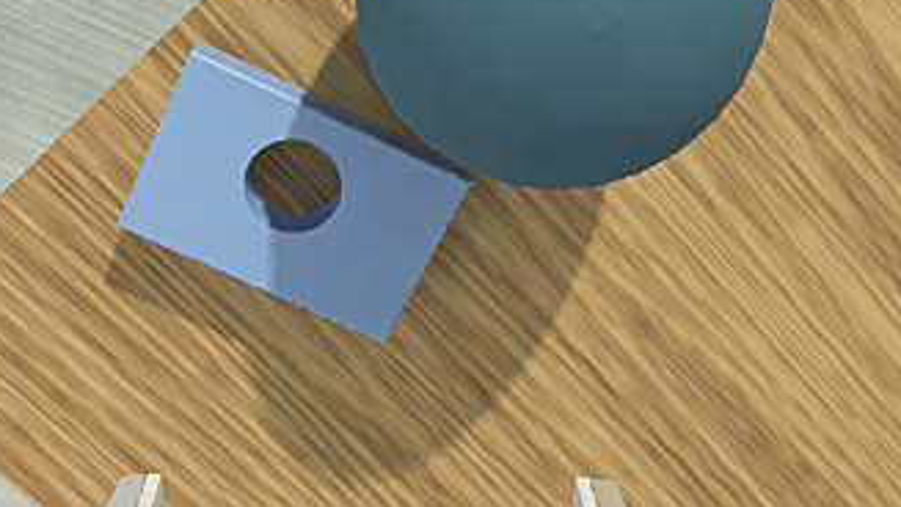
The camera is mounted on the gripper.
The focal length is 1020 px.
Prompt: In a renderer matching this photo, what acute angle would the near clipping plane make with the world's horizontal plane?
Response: 22°

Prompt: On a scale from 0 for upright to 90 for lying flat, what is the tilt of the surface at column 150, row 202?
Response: 90°

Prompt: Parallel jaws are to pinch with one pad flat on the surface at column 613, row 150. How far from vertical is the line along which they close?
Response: 41°

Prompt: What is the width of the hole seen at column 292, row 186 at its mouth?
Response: 0.020 m

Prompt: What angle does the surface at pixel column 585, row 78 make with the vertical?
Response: 76°

